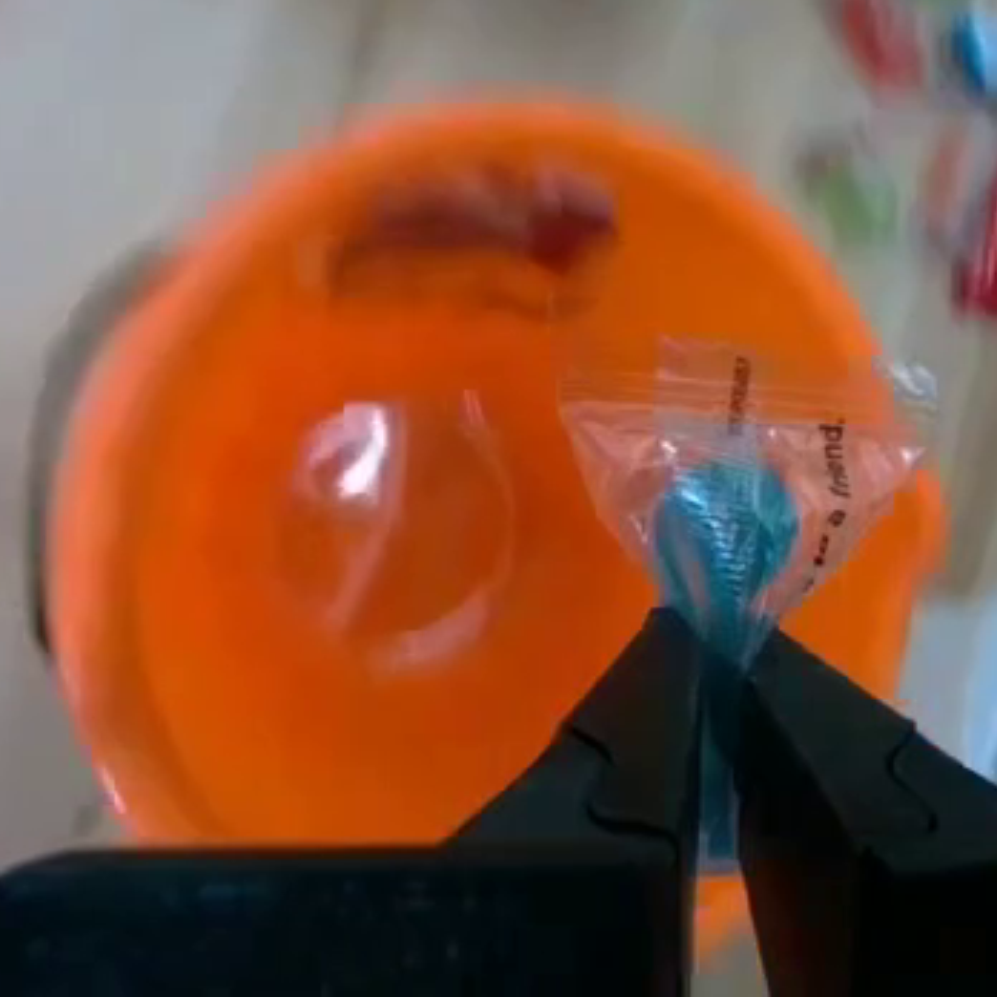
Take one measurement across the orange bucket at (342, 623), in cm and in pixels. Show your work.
True span ≈ 14.5 cm
Edges: (112, 793), (667, 137)
Apparent span = √((667 − 112)² + (793 − 137)²) = 859 px
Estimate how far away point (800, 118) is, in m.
0.36
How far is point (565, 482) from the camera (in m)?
0.29
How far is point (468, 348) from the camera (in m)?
0.27
